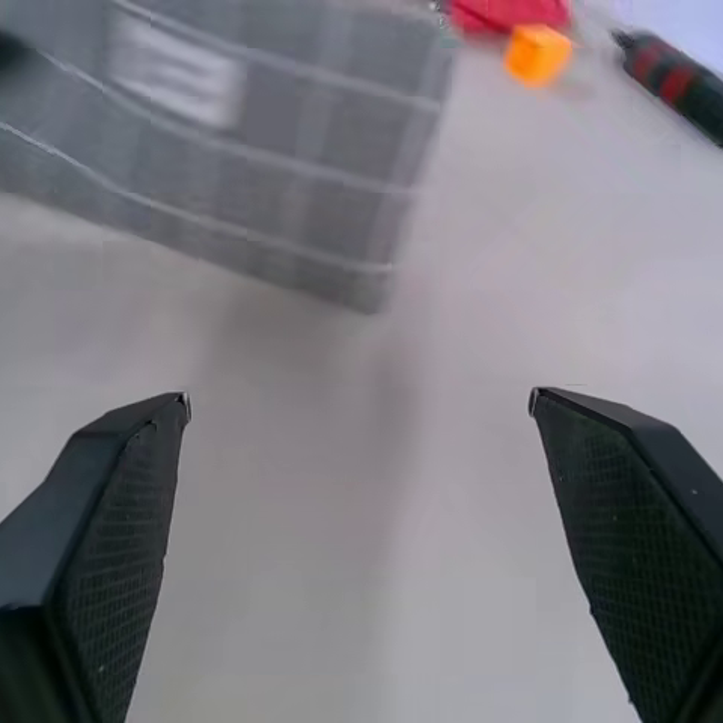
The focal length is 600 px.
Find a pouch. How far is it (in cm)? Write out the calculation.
Location: (208, 137)
Edge pixels: (32, 52), (419, 167)
Size in the image = √((419 - 32)² + (167 - 52)²) = 404 px
Actual size ≈ 16.5 cm
Distance from the camera = focal length × actual size / size in the image = 600 × 16.5 / 404 = 24.5 cm
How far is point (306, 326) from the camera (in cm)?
26.8
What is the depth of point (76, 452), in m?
0.072
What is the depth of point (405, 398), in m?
0.248
